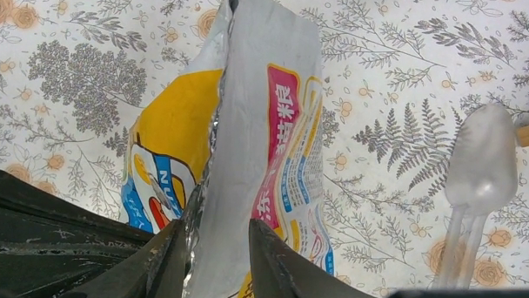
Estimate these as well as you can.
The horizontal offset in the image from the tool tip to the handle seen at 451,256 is 24.2 cm right.
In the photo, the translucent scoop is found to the right of the gripper.
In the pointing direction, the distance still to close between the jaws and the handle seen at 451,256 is 10.7 cm.
